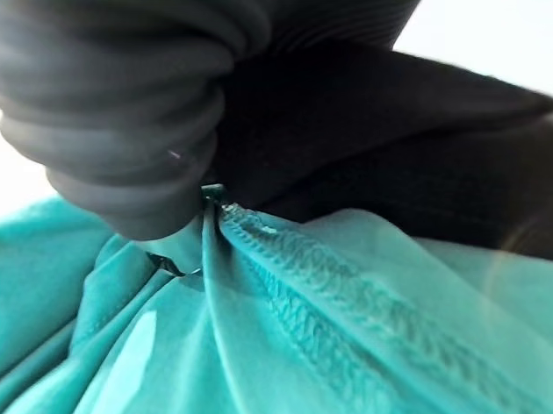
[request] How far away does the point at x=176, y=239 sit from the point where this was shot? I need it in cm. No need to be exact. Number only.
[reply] 8
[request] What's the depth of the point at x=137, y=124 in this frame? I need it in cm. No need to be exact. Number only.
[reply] 6
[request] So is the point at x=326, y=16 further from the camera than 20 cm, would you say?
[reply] no
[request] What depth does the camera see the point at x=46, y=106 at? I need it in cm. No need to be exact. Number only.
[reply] 6
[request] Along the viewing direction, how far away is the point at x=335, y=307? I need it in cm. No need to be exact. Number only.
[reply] 6
